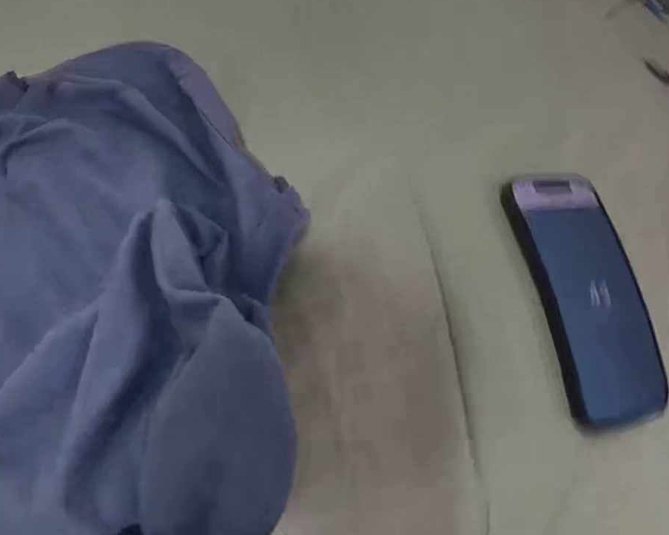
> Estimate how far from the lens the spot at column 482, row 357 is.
I'd estimate 20.5 cm.
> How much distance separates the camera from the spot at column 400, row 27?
It's about 33.8 cm away.
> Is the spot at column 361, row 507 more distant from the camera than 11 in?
No.
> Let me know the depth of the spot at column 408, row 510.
16.7 cm from the camera.
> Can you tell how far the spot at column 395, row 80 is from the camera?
That's 30.1 cm.
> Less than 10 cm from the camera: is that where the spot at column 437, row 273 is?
No.
